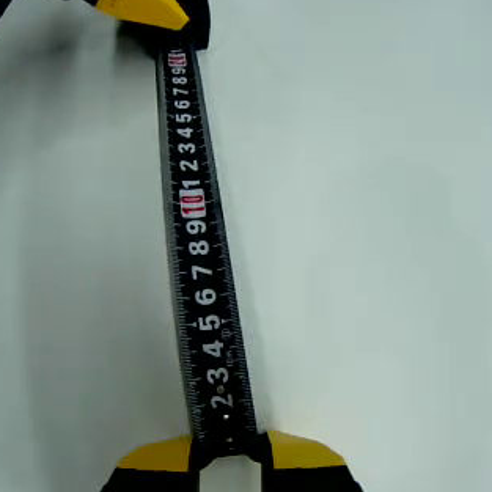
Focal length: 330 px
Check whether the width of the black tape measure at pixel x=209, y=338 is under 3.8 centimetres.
yep

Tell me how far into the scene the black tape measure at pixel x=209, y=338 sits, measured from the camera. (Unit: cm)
11.7 centimetres

